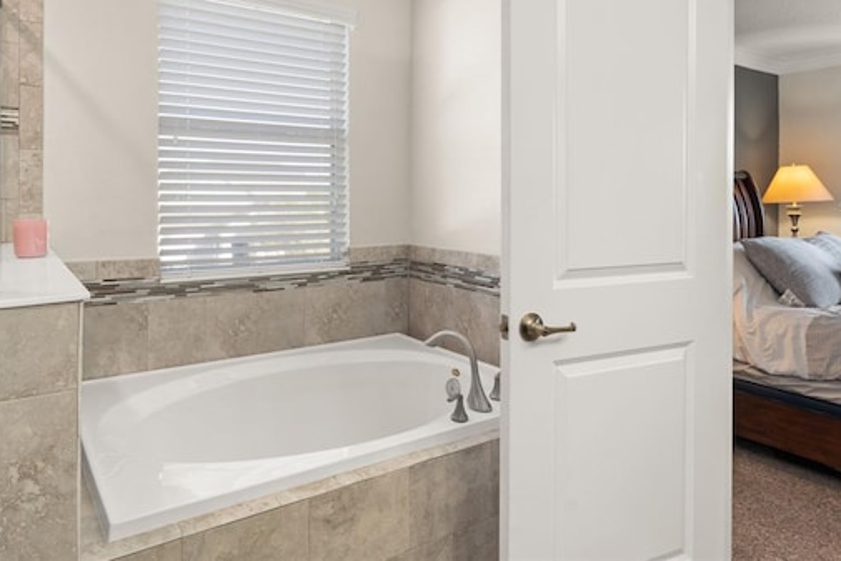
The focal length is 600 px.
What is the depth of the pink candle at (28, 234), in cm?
179.3
